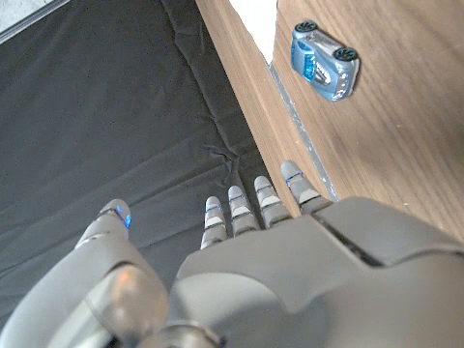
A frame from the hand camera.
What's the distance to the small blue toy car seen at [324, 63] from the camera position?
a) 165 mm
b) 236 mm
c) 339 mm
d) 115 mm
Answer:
a
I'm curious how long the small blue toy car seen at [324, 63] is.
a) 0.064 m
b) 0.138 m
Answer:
a
